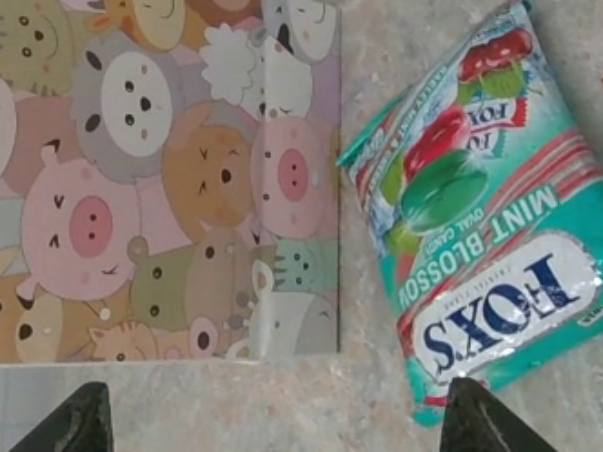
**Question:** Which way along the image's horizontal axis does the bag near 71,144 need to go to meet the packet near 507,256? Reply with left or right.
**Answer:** right

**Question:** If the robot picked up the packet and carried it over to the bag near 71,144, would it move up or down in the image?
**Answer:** up

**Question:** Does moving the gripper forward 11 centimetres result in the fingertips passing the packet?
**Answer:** no

